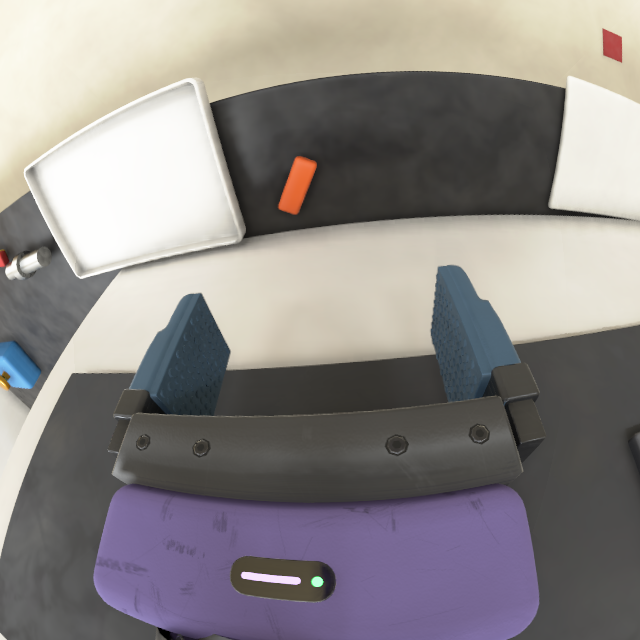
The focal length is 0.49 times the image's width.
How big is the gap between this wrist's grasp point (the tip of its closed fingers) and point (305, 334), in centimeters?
8.3

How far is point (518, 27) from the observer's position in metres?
0.609

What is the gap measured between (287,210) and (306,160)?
56 millimetres

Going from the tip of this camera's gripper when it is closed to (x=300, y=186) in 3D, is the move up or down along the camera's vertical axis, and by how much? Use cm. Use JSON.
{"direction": "up", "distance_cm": 12.7}

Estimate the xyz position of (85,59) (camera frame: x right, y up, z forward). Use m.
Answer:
(-0.941, 1.045, 0.690)

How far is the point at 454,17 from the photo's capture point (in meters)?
0.642

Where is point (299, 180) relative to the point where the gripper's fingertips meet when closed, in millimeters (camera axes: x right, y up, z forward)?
(-20, 132, 151)

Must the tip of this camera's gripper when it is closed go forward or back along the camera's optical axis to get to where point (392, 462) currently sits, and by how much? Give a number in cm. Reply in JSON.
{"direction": "back", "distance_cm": 7.5}

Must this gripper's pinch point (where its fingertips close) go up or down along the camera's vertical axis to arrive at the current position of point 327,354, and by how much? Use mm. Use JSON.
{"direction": "down", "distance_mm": 24}

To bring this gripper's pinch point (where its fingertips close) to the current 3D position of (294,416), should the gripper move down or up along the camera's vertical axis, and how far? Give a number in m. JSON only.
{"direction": "down", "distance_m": 0.024}

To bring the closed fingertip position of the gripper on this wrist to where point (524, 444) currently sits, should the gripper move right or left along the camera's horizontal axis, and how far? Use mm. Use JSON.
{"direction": "right", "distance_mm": 48}

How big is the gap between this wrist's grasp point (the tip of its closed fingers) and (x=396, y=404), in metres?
0.060

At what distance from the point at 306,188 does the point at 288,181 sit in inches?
0.75

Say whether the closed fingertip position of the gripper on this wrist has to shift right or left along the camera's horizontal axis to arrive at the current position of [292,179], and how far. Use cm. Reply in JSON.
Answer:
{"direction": "left", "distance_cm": 2.7}

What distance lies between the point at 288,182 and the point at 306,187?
0.018 m

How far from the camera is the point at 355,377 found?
0.164 metres

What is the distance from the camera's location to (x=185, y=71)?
81.1 centimetres

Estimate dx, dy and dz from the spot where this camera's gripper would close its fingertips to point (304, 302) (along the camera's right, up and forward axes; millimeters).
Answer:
(-12, 11, 107)

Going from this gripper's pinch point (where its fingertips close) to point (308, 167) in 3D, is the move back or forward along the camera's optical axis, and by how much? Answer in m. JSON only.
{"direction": "forward", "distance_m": 0.141}

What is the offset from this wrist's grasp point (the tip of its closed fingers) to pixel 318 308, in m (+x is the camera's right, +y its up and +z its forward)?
(-0.002, 0.006, 0.099)
